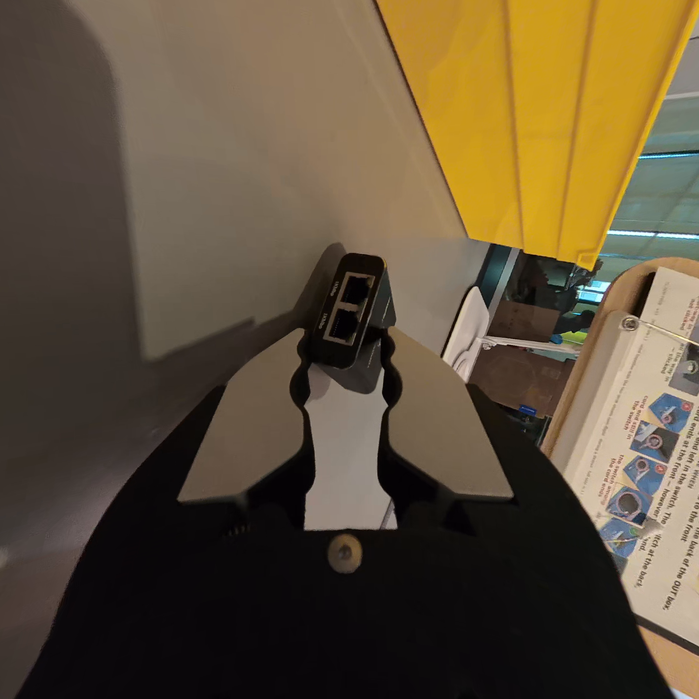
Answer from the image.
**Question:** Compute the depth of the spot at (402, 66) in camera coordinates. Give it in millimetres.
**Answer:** 140 mm

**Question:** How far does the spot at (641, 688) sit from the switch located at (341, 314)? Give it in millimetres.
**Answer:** 114 mm

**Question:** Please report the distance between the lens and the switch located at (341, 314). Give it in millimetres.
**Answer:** 126 mm

